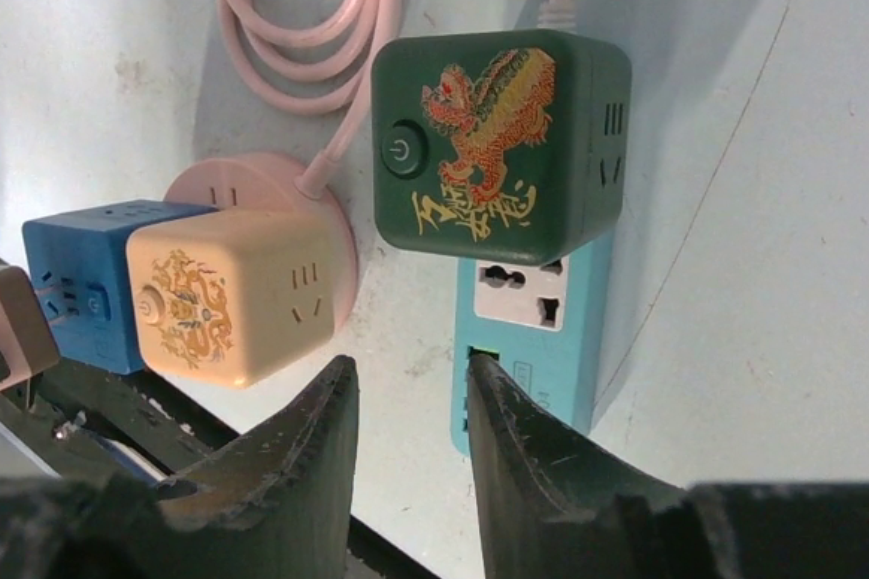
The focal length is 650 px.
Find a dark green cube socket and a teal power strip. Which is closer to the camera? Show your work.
Dark green cube socket: pixel (499, 124), depth ≈ 15.4 cm
Teal power strip: pixel (529, 333), depth ≈ 23.1 cm
Compare the depths: 15.4 < 23.1
Closer to the camera: dark green cube socket
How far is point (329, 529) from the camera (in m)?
0.093
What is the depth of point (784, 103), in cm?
20.1
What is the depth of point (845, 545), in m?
0.032
